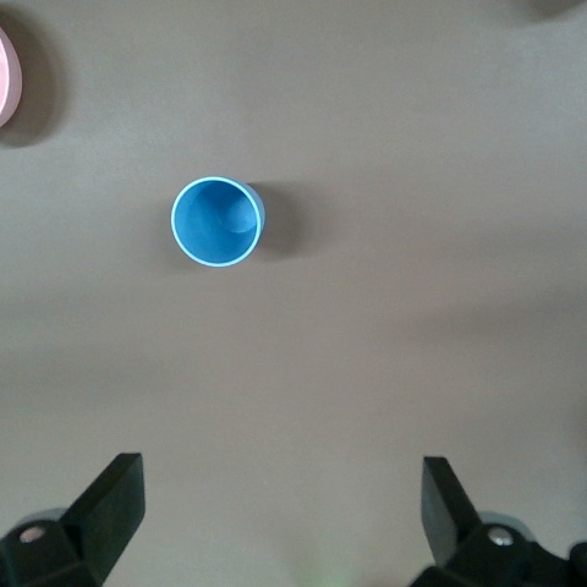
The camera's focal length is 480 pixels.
The alignment correction needed for the sky-blue cup at pixel column 219, row 214 in the end effector's frame is 9.3 cm left and 10.6 cm up.
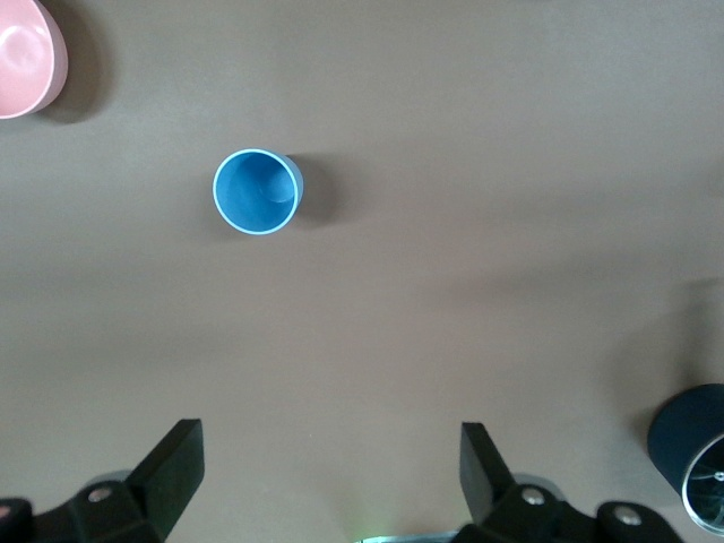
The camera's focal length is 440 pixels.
The alignment correction needed for the sky-blue cup at pixel column 257, row 181 in the end effector's frame is 10.7 cm left and 12.4 cm up.
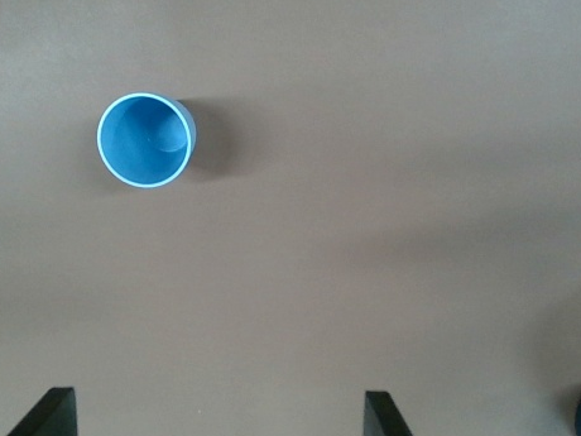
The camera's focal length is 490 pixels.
The alignment correction needed for the sky-blue cup at pixel column 145, row 133 in the end effector's frame is 10.0 cm left and 11.3 cm up.
